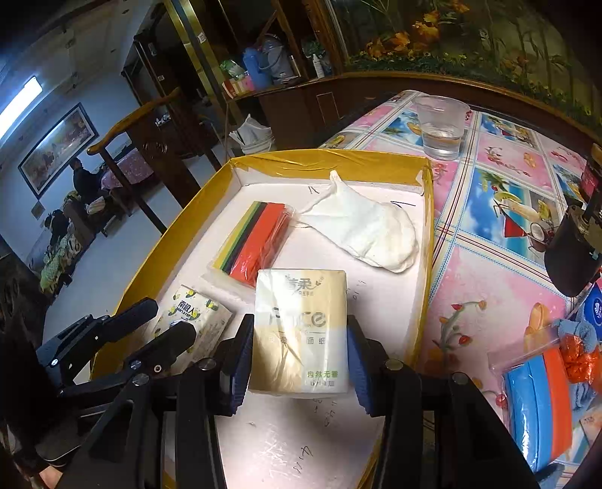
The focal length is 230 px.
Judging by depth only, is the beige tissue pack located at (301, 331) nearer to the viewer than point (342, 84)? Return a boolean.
true

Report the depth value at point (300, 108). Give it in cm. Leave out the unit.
123.0

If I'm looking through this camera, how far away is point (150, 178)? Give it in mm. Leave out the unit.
2878

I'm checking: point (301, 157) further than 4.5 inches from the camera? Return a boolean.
true

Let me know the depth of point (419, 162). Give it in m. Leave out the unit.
0.174

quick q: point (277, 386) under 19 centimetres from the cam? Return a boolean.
true

